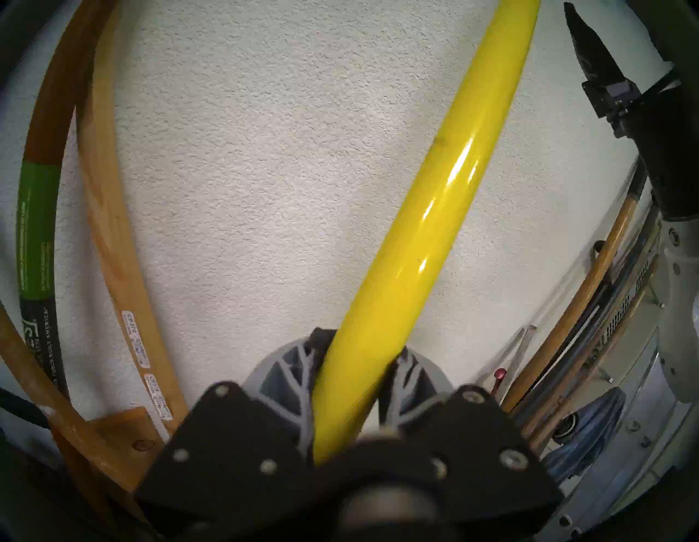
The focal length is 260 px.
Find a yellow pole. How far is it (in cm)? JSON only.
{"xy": [391, 296], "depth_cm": 10.5}
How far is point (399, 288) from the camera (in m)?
0.10
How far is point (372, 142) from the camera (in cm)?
26.0
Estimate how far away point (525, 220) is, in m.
0.41
